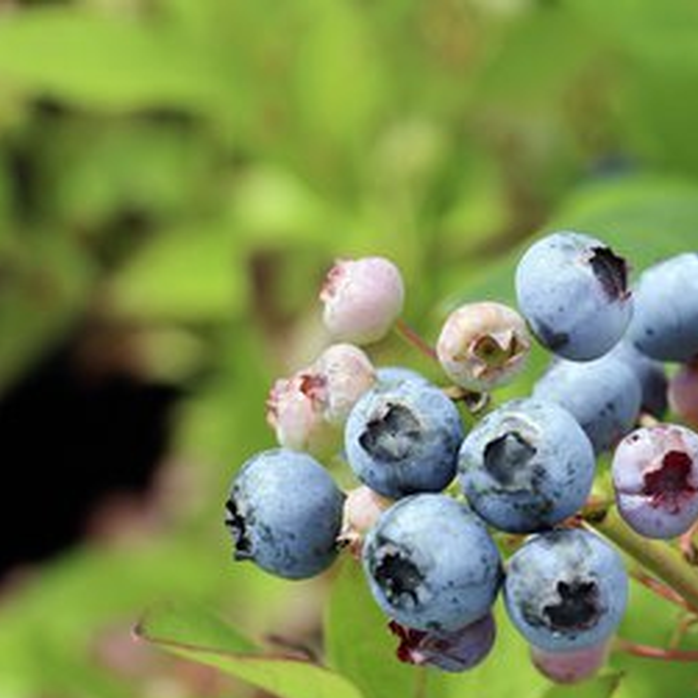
**Verify: point (652, 112) has smaller depth from the camera than point (457, 538). Return JSON.**
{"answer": false}

**Along the viewing direction, how far away is point (310, 521)? Report lengths in mm. A rough figure will do. Return JSON.**
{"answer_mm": 300}

**What's the distance from my viewpoint to the blueberry at (432, 565)? Report lengths in mm. A rough figure will do. Return JSON.**
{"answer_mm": 286}

**depth from camera for point (663, 457)
Report lengths in mm. A rough figure will do. Return JSON.**
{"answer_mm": 295}

